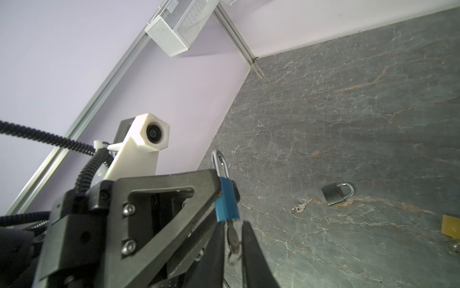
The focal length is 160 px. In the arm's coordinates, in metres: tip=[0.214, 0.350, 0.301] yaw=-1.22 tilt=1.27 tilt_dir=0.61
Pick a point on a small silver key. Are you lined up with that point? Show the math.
Small silver key: pixel (297, 209)
Where the gripper would land if it went straight down: (343, 264)
Offset right in the picture ≈ -0.049 m
Offset up in the picture ≈ 0.093 m
Picture right, in the arm's axes = (cos(yaw), sin(yaw)) = (cos(-1.22), sin(-1.22)) = (0.344, -0.939)
Picture up, in the arm's axes = (-sin(yaw), cos(yaw)) = (0.939, 0.344)
Move = offset right × picture right + offset up × picture up = -0.049 × (0.344, -0.939) + 0.093 × (0.939, 0.344) = (0.070, 0.078) m
New position = tip + move = (0.214, 0.350) + (0.070, 0.078) = (0.284, 0.428) m
Length of the move = √(0.070² + 0.078²) = 0.105 m
Lined up (within 0.02 m)? 0.105 ≥ 0.02, so no
